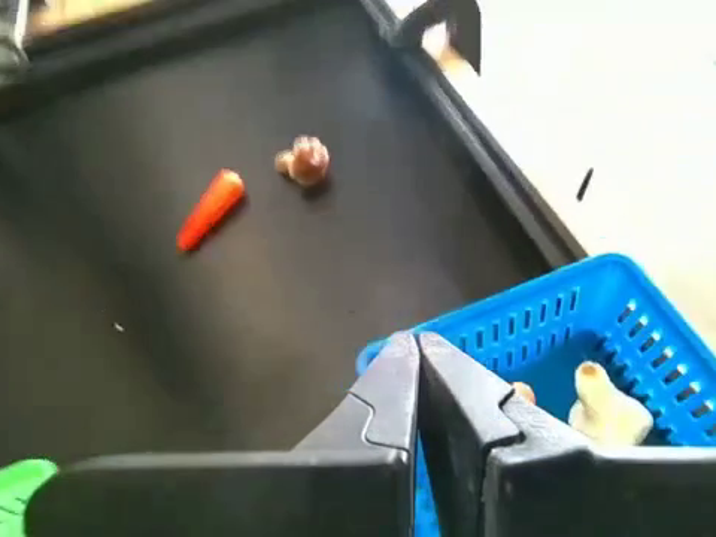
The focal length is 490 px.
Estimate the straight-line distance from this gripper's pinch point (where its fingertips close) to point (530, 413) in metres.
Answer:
0.04

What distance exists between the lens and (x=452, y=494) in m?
0.07

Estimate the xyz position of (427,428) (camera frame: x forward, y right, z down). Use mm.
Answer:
(87, 13, 29)

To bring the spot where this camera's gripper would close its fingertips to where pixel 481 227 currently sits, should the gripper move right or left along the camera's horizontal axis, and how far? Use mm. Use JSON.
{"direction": "right", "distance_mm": 56}

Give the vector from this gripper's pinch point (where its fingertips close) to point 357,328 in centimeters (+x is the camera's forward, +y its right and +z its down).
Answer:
(14.3, -1.5, 1.3)

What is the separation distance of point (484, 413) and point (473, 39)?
372 millimetres

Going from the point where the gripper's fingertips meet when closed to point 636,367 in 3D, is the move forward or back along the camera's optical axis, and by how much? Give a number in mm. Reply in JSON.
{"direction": "forward", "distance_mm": 79}

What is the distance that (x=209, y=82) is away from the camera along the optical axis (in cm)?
39.7

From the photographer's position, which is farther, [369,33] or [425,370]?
[369,33]

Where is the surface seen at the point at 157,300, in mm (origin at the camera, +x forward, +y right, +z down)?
(281, -114, 18)

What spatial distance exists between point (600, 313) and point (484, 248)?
0.263 feet

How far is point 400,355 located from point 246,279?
0.20 meters

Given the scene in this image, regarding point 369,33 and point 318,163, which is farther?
point 369,33

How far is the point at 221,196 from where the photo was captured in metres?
0.30

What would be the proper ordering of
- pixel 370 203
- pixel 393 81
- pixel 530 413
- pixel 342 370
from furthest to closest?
pixel 393 81, pixel 370 203, pixel 342 370, pixel 530 413

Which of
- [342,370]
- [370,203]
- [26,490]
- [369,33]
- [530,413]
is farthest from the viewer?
[369,33]

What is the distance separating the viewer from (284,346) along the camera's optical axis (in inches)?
9.95

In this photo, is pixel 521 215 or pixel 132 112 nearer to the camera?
pixel 521 215

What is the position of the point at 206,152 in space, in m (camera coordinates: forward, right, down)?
(0.348, -0.107, -0.082)

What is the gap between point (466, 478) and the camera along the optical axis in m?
0.07

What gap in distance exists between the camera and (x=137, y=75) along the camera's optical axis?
0.42 m

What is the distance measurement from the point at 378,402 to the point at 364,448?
1.3 centimetres

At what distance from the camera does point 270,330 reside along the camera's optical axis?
259mm

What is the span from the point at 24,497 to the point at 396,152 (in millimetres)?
258

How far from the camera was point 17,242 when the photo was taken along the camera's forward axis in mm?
324

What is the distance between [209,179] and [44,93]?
203 mm

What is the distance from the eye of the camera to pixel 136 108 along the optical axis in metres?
0.39
